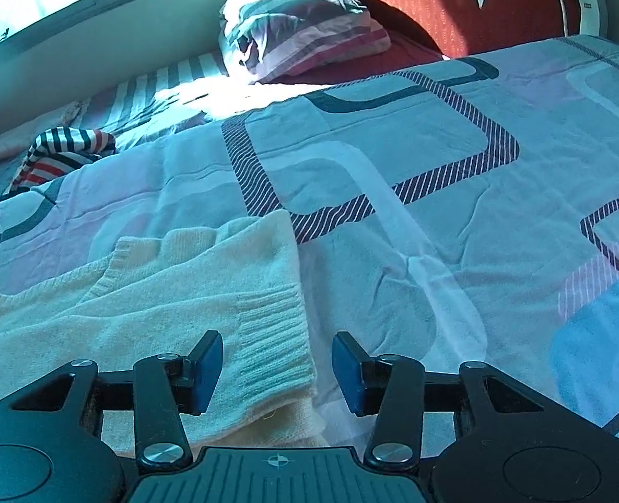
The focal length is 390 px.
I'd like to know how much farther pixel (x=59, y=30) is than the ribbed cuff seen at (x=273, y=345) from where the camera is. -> Approx. 115.9 cm.
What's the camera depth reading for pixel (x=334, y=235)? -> Approx. 26.8 cm.
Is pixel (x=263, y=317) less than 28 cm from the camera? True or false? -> True.
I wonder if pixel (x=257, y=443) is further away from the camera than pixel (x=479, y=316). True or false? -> False.
